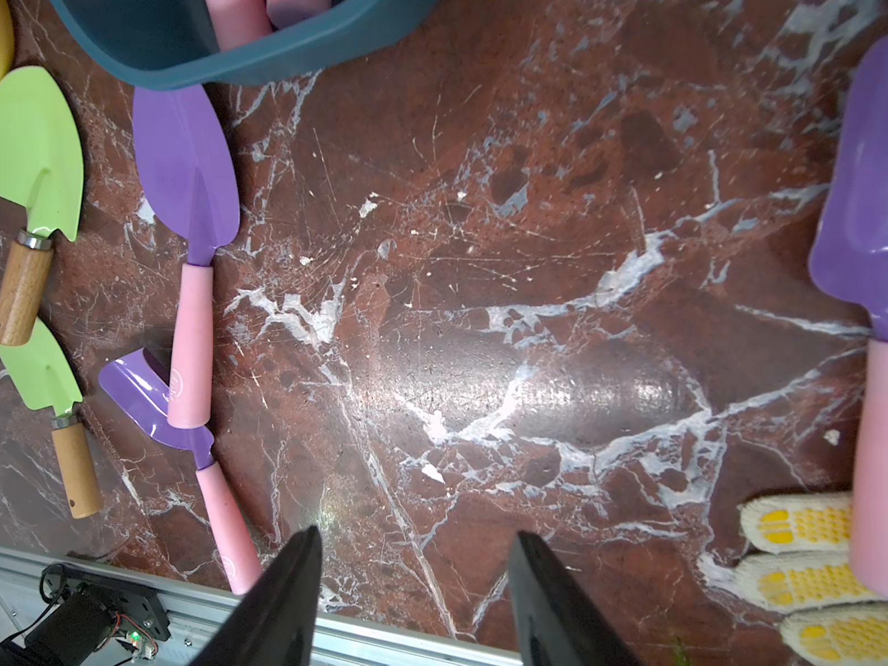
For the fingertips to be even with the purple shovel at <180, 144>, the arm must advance 6.8 in.
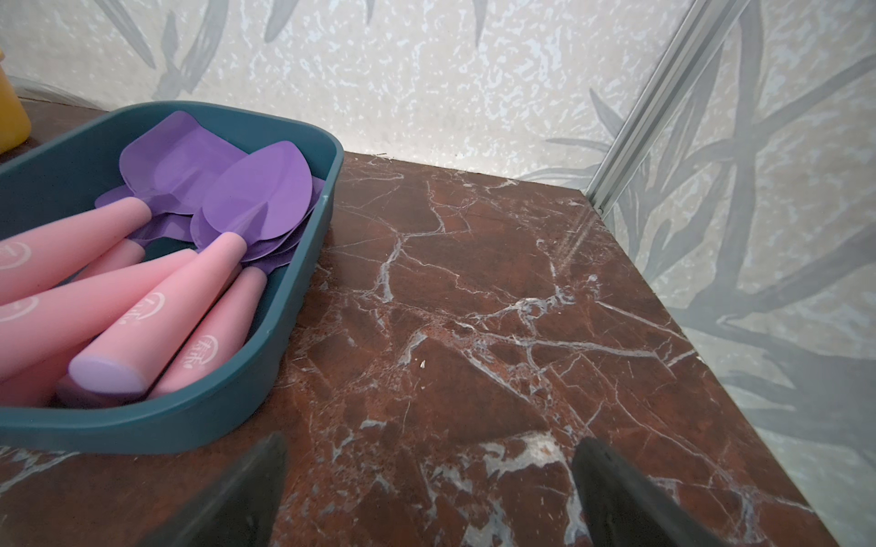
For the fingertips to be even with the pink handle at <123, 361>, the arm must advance 1.2 in.
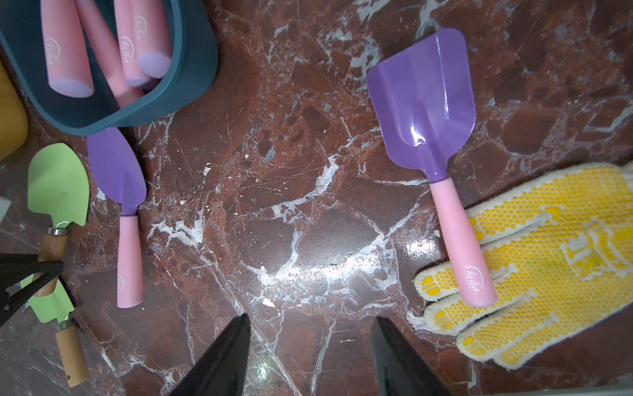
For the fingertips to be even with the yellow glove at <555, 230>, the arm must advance 3.5 in.
